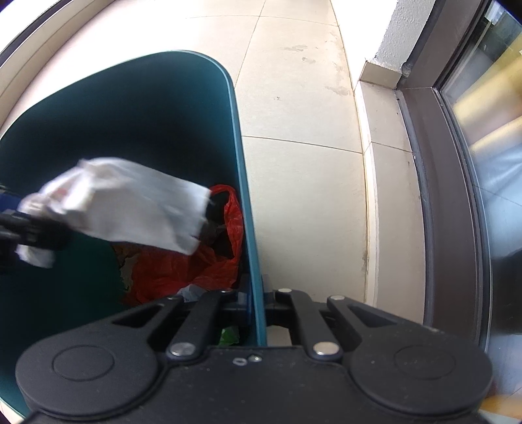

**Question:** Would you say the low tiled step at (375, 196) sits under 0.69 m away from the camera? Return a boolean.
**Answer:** true

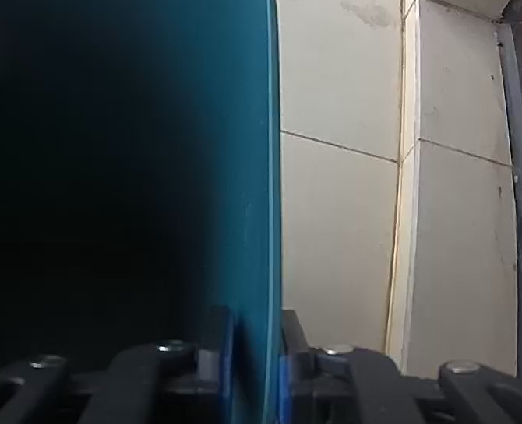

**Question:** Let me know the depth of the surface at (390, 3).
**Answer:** 0.642 m

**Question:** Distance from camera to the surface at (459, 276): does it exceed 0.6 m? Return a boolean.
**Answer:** false

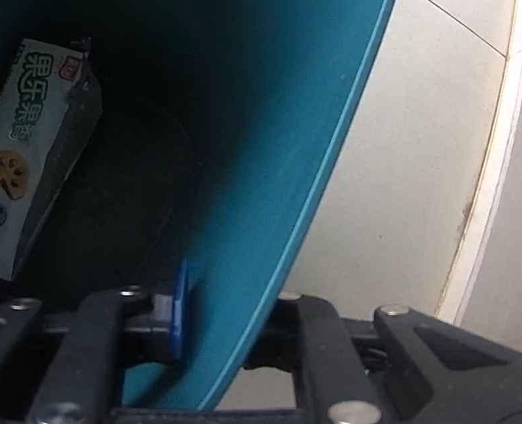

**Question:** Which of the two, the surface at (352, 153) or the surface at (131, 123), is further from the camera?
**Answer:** the surface at (352, 153)

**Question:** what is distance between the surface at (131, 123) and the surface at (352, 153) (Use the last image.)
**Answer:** 0.190 m

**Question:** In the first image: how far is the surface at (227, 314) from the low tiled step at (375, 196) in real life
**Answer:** 0.353 m

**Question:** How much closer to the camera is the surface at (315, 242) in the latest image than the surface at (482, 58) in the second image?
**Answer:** 0.181 m

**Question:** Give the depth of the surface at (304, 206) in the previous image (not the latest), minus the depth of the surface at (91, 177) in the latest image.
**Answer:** 0.189 m

